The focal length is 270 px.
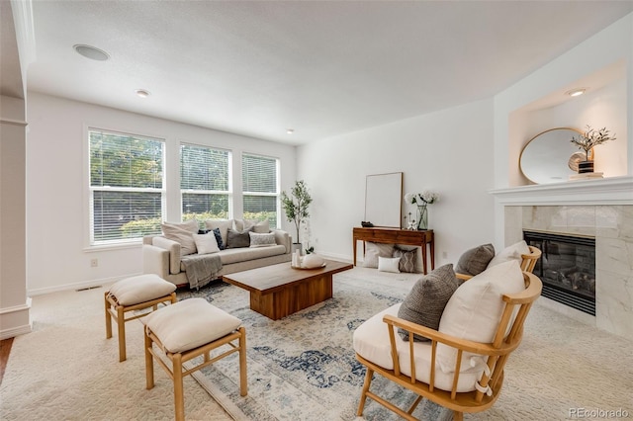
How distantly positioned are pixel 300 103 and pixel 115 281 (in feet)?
12.6

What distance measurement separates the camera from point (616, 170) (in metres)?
2.75

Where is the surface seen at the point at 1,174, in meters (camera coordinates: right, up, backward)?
(-2.83, 0.32, -2.39)

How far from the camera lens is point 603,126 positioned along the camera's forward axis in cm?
285

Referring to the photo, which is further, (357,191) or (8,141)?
(357,191)

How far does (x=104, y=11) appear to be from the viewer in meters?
2.02

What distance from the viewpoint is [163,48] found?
2.49 meters

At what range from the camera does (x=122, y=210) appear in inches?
164

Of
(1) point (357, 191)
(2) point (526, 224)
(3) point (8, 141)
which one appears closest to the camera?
(3) point (8, 141)

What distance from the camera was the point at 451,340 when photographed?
1.06 metres

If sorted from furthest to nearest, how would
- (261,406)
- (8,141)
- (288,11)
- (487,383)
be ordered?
(8,141)
(288,11)
(261,406)
(487,383)

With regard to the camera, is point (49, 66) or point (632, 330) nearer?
point (632, 330)

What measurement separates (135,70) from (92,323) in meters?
2.65

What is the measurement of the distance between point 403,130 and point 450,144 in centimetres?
87

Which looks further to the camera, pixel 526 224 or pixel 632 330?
pixel 526 224

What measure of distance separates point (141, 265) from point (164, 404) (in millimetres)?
3365

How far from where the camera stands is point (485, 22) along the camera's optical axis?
2193 mm

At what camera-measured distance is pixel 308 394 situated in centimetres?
161

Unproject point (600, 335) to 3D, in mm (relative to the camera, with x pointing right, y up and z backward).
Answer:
(2496, -1098, -2334)

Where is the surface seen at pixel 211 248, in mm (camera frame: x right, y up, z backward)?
(-1563, -565, -3945)

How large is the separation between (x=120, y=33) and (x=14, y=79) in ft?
3.03

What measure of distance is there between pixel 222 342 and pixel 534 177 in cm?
400

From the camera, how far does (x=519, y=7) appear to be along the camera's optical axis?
2.03 m
